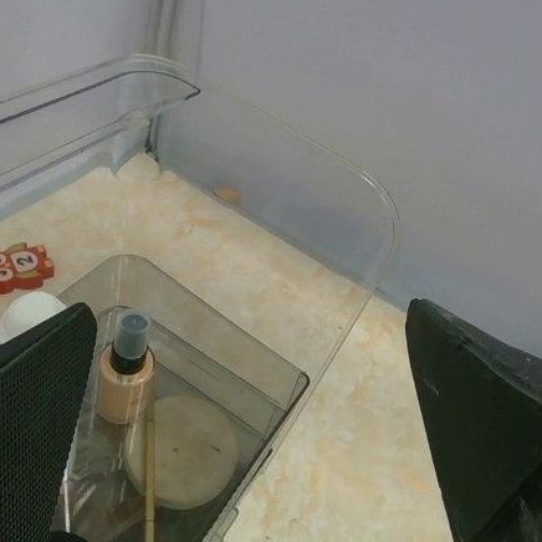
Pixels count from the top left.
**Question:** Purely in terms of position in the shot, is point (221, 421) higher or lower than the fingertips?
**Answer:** lower

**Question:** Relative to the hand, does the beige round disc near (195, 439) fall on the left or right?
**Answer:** left

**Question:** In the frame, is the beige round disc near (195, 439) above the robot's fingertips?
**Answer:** no

